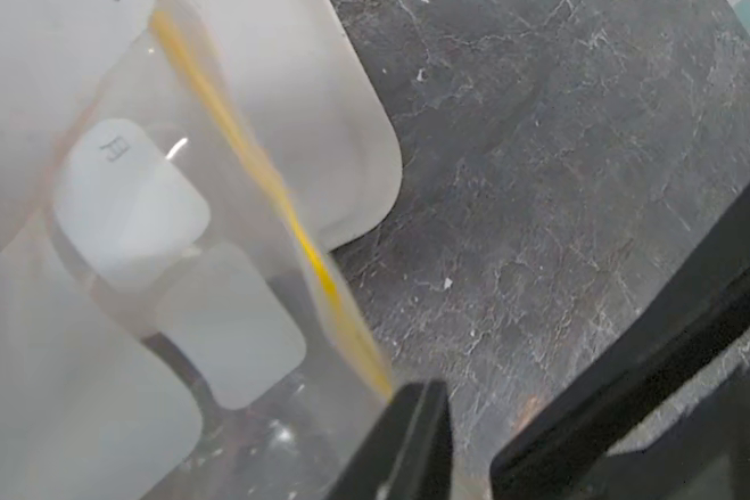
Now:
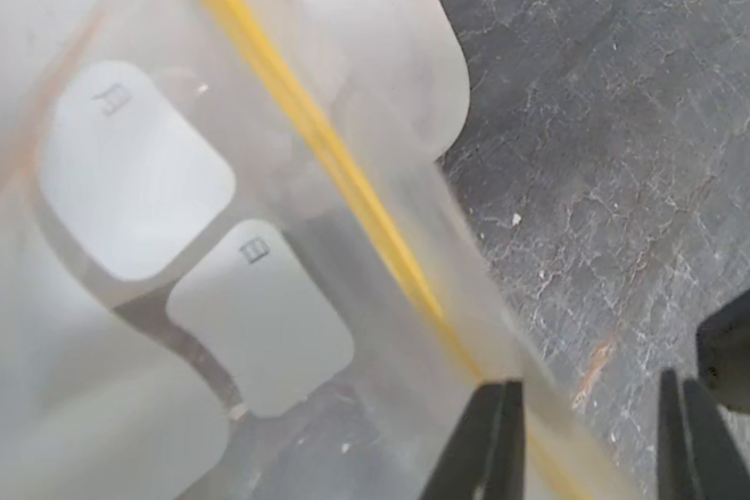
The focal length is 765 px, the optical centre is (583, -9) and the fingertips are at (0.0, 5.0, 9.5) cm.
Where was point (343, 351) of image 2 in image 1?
[295, 353]
